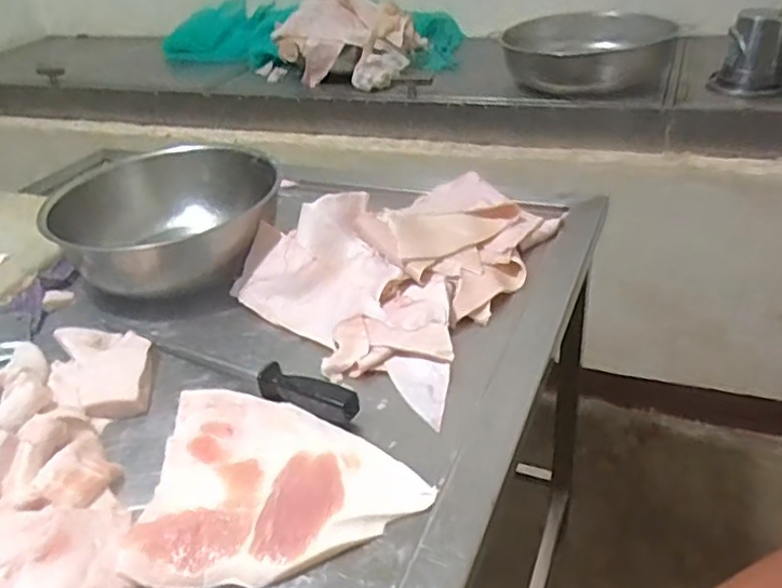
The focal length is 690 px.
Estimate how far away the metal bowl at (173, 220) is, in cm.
103.4
